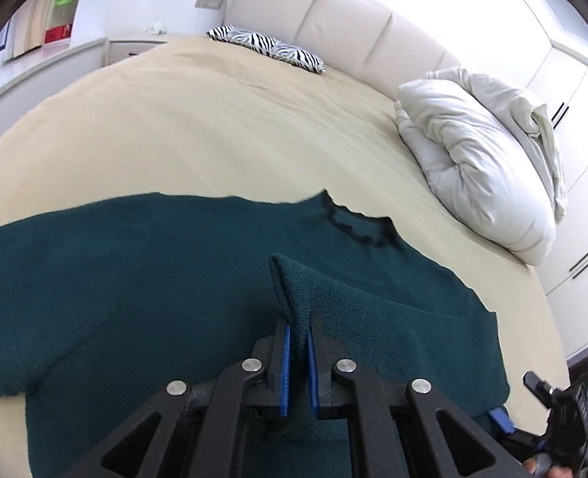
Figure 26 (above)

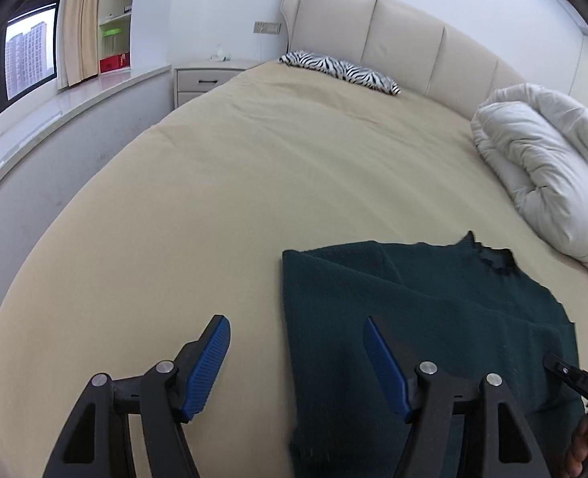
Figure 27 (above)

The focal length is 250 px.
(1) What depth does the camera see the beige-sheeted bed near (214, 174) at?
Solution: 9.9 inches.
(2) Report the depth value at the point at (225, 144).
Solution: 11.9 inches.
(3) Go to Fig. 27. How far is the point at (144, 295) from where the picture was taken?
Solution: 5.8 inches.
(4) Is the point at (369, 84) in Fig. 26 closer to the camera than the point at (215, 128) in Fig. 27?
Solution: No.
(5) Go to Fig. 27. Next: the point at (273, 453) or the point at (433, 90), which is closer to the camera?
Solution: The point at (273, 453).
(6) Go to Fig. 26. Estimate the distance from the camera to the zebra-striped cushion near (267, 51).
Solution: 33.7 inches.
